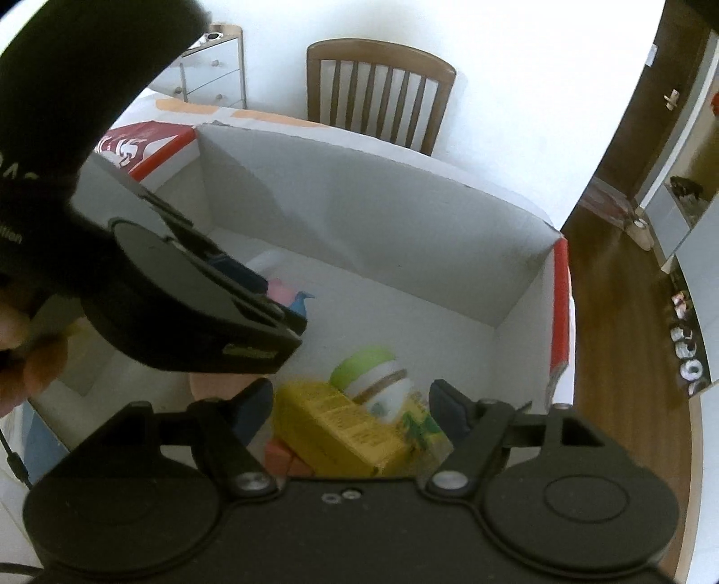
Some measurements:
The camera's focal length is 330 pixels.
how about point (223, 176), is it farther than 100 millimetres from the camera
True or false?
true
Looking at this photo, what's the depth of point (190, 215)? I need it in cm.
25.3 centimetres
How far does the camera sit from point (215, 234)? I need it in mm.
287 millimetres
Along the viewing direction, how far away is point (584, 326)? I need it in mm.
1245 millimetres
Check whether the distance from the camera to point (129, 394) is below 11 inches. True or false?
true
